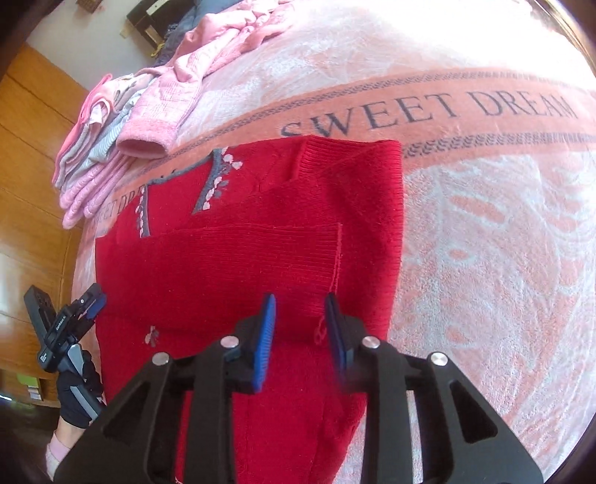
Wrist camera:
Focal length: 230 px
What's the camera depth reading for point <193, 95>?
32 cm.

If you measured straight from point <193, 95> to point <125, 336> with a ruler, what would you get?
It's about 42 cm.

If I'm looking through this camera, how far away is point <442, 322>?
12 cm, roughly.

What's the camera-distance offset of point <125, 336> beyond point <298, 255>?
Close to 7 cm.

